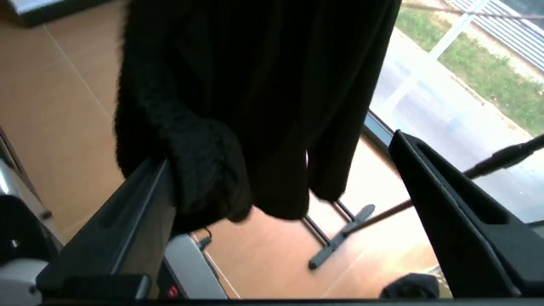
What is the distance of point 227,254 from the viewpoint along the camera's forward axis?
1.079 metres

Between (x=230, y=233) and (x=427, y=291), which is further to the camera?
(x=230, y=233)

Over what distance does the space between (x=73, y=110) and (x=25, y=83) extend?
0.273 m

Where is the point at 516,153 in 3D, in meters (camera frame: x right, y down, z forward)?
(0.406, -0.001, 0.448)

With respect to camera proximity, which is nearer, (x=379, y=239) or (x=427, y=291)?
(x=427, y=291)

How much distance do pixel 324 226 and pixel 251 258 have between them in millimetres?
341

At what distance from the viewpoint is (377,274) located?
114.7 cm

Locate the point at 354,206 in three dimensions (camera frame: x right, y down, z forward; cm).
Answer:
(38.6, 24.0, 125.6)

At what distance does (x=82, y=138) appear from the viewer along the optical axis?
1187 mm

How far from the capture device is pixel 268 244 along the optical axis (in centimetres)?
112.2

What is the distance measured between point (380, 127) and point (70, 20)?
5.790 ft

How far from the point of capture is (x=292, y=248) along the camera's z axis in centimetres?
113.0

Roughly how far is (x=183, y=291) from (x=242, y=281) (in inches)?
12.60

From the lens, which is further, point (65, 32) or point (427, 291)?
point (65, 32)

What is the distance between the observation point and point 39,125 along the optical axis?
1180 mm

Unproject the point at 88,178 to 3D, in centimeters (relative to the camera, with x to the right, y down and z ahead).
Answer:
(-74.0, 10.3, 111.1)

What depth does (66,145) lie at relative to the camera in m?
1.160

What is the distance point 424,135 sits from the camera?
1320mm

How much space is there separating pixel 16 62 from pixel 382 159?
1854 millimetres

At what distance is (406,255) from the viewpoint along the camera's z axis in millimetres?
1208

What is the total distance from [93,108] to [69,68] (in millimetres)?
285
